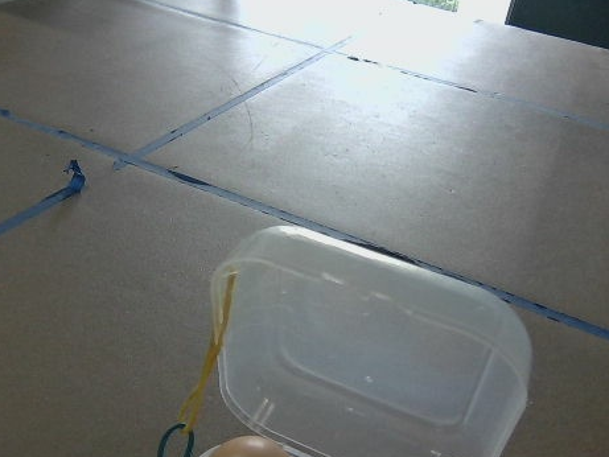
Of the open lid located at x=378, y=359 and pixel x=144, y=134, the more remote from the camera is pixel x=144, y=134.
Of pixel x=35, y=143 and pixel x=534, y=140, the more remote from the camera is pixel x=534, y=140.
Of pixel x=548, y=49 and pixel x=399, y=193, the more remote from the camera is pixel x=548, y=49.
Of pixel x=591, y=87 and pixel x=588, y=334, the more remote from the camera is pixel x=591, y=87.
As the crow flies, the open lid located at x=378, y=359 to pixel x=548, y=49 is 90.6cm.
